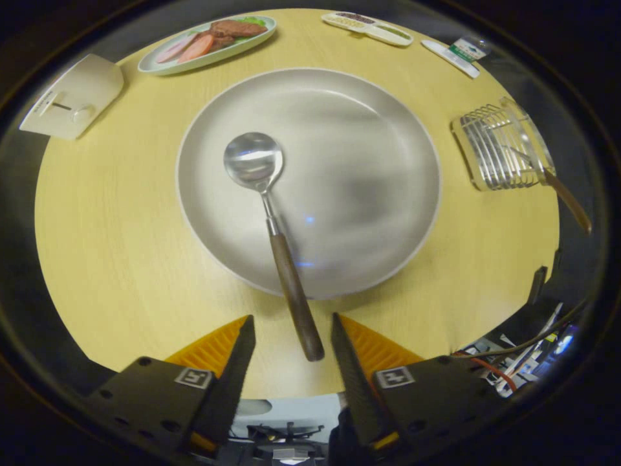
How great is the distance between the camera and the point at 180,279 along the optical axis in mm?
169

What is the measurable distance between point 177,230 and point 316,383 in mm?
240

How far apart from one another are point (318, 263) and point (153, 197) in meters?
0.173

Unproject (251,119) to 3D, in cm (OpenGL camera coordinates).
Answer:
(-4.9, 11.5, -15.6)

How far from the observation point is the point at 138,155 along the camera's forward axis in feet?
0.513

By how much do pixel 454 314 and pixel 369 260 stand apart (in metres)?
0.156

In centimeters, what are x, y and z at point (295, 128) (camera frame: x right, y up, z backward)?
(-1.2, 10.4, -16.3)

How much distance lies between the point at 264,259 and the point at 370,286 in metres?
0.084

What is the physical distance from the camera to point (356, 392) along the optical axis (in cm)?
6.3

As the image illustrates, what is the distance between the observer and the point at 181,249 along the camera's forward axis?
16.8cm

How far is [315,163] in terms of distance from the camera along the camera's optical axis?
16.7 centimetres

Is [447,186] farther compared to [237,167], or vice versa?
[447,186]

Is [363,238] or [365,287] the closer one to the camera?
[365,287]

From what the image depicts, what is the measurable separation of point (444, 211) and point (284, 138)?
0.173 m

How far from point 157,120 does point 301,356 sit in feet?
1.094

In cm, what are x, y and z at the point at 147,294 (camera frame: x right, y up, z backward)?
(-17.2, -7.4, -16.6)

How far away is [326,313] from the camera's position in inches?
7.14

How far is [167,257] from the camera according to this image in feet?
0.548

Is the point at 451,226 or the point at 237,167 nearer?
the point at 237,167

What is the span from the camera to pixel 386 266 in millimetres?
156

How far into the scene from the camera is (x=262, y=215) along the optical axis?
0.539 feet
